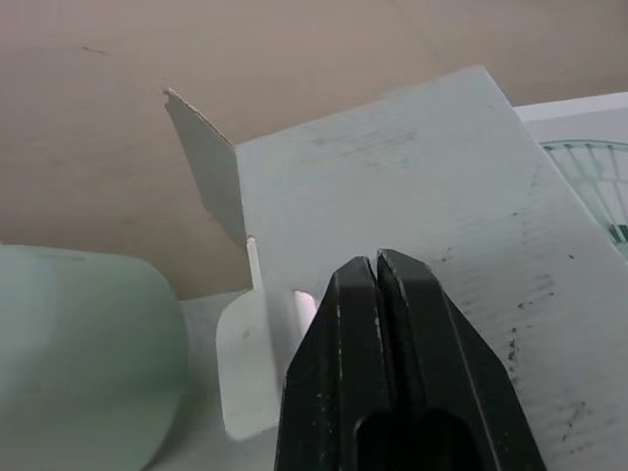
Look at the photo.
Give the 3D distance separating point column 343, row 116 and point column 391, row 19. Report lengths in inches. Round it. 10in
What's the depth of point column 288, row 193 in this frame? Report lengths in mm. 128mm.
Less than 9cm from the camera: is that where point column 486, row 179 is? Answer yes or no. No.
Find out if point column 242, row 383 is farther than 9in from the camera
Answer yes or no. No.
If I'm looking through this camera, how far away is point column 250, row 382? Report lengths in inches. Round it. It's about 4in away.
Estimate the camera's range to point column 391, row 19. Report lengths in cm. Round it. The camera is 35cm from point column 391, row 19.
